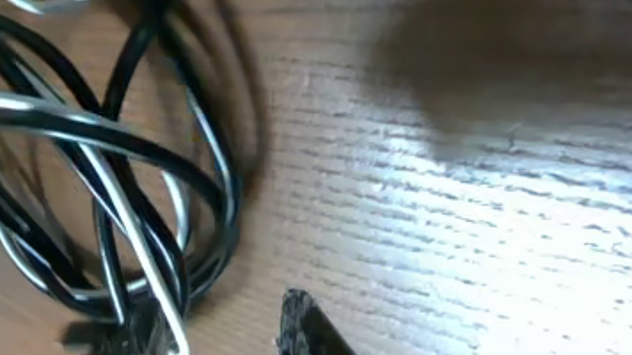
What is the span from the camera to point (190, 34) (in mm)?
129

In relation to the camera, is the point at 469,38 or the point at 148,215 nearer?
the point at 469,38

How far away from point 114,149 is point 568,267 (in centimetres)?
9.0

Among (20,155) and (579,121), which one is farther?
(20,155)

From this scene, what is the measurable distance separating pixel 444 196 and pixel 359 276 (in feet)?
0.105

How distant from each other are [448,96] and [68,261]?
0.467 ft

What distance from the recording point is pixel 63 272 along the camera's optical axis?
18.4 cm

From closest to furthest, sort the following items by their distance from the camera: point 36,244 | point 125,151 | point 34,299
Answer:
point 125,151, point 36,244, point 34,299

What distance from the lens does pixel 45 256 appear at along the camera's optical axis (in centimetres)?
18.1

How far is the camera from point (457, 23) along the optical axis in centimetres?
10.1

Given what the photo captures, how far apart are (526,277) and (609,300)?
0.044 feet

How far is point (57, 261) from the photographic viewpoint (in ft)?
0.605

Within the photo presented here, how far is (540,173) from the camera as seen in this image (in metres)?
0.107

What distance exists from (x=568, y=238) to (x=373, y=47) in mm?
48

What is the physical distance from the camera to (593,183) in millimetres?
104

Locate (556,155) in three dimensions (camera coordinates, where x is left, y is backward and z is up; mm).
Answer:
(-39, -104, 4)

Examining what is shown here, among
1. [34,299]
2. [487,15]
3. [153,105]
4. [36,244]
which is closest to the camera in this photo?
[487,15]

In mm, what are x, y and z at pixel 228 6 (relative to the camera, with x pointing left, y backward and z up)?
(19, -121, 37)

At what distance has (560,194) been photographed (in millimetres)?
107

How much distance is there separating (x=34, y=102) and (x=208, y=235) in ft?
0.201

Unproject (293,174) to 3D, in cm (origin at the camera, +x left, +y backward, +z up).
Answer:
(0.6, -13.4, 0.1)

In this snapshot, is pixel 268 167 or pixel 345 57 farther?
pixel 268 167

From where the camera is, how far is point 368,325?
0.145 metres
